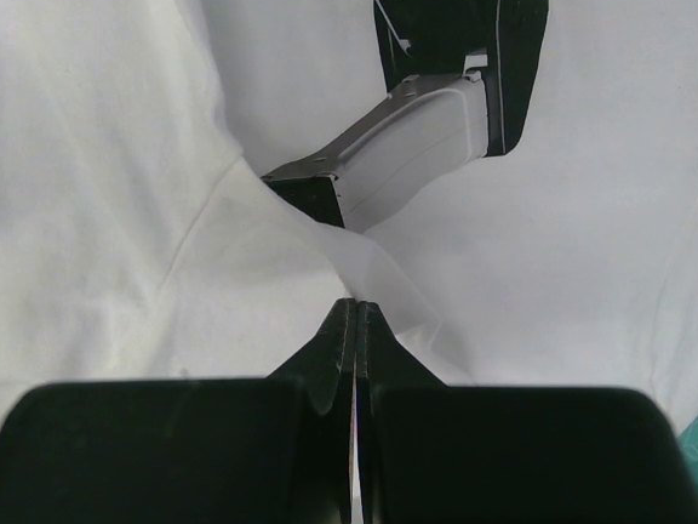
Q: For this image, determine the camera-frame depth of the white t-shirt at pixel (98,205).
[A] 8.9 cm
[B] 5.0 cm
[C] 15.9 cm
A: [C]
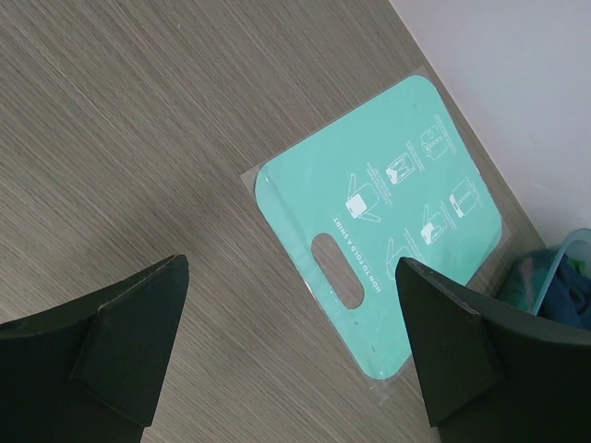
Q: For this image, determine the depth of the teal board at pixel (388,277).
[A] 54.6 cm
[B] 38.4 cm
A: [B]
